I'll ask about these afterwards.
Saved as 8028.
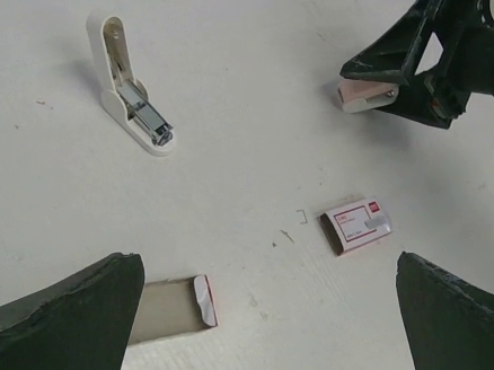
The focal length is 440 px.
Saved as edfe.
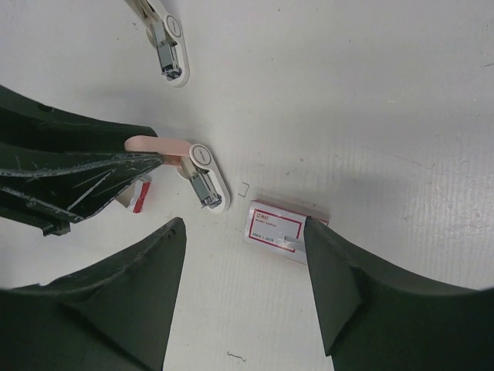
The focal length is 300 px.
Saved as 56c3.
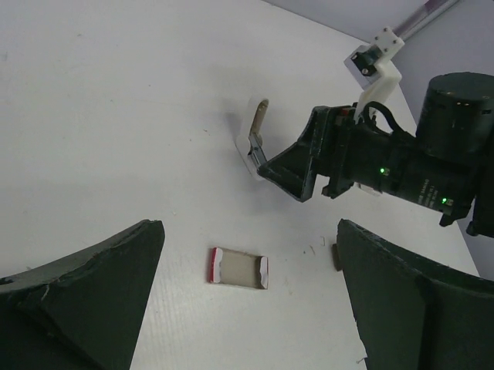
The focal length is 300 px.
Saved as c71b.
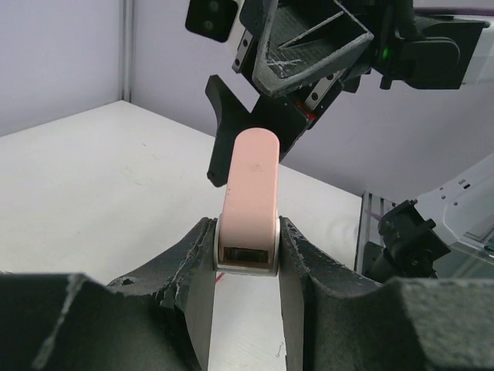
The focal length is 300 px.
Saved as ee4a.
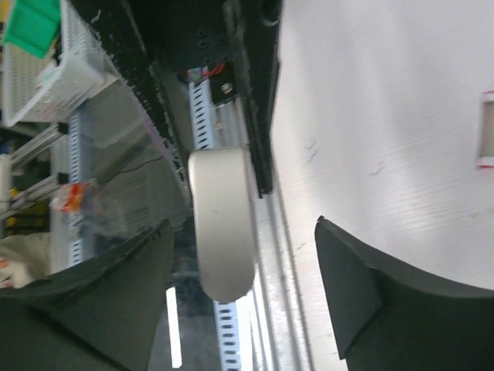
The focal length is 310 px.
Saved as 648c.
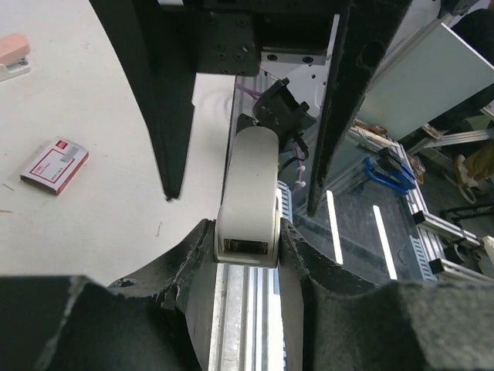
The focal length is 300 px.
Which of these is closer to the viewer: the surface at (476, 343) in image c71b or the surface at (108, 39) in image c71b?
The surface at (476, 343) in image c71b, it seems.

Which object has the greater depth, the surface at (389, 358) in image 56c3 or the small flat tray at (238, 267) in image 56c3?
The small flat tray at (238, 267) in image 56c3 is the more distant one.

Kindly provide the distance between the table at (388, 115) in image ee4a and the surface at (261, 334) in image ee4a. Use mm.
Estimated: 301 mm.

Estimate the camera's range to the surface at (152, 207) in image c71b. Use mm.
Depth: 521 mm.

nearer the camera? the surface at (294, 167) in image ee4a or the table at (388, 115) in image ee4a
Closer: the table at (388, 115) in image ee4a

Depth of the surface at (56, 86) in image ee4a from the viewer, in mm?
The surface at (56, 86) in image ee4a sits about 589 mm away.

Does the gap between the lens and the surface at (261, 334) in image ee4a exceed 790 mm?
no

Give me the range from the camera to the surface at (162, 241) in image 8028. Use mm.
About 326 mm from the camera.

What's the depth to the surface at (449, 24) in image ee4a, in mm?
I'd estimate 310 mm.

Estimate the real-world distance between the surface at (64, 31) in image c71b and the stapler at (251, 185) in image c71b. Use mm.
About 720 mm, straight-line.

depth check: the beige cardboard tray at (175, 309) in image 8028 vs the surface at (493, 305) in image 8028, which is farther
Probably the beige cardboard tray at (175, 309) in image 8028.

